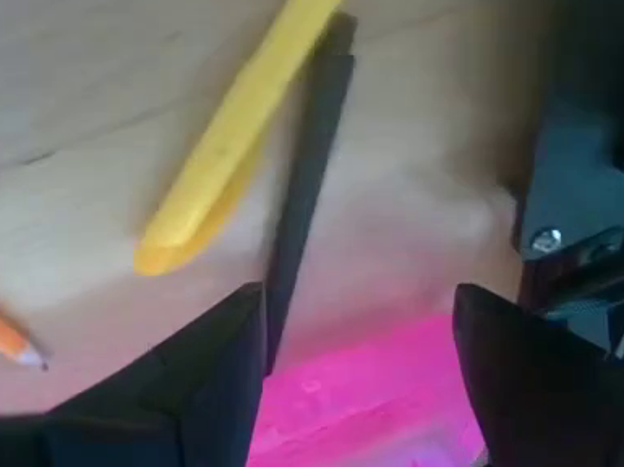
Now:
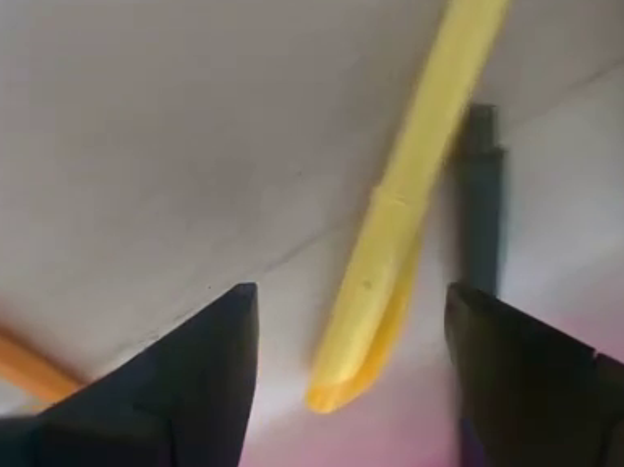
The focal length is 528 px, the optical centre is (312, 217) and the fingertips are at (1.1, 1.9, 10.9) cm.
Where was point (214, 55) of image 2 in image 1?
out of view
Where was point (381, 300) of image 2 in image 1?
[229, 170]
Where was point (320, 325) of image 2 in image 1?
[158, 191]
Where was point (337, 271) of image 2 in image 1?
[186, 140]
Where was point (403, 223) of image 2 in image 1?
[262, 102]
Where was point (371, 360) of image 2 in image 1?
[204, 230]
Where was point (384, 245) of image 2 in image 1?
[244, 119]
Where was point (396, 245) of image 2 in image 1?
[254, 120]
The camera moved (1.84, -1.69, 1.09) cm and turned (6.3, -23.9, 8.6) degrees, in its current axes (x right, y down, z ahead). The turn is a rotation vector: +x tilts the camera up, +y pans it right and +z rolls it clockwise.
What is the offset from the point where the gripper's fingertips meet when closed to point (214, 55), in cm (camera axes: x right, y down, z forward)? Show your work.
Same point in image 1: out of view, so can't triangulate
Estimated depth: about 9.8 cm
Right of the camera = (x - centre x) * depth / focal length = (214 - 312) * 9.8 / 528 = -1.8 cm
Down from the camera = (y - centre y) * depth / focal length = (55 - 217) * 9.8 / 528 = -3.0 cm
From the fingertips = (right, down, depth) - fingertips = (-1.8, -3.0, 9.8) - (1.1, 1.9, 10.9) = (-2.9, -4.9, -1.1) cm
Would closing now pinch that exact spot? no
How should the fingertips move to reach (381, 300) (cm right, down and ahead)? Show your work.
Same point in image 1: (229, 170)
Lens distortion: small
With the camera's turn undone = (229, 170) rotated by (-6.3, 23.9, -8.6) degrees = (451, 225)
Parallax in y = 225 - 300 = -75 px
Pixels from centre = 225 - 217 = 8 px
Depth = (focal length * move down - pixels from centre * move ahead) / parallax = (528 * (-1.69) - 8 * 1.09) / (-75) = (-892.32 - 8.72) / (-75) = -901.04 / (-75) = 12.0 cm
Right of the camera = (x - centre x) * depth / focal length = (381 - 312) * 12.0 / 528 = 1.6 cm
Down from the camera = (y - centre y) * depth / focal length = (300 - 217) * 12.0 / 528 = 1.9 cm
From the fingertips = (right, down, depth) - fingertips = (1.6, 1.9, 12.0) - (1.1, 1.9, 10.9) = (0.5, 0.0, 1.1) cm
Would closing now pinch that exact spot? maybe
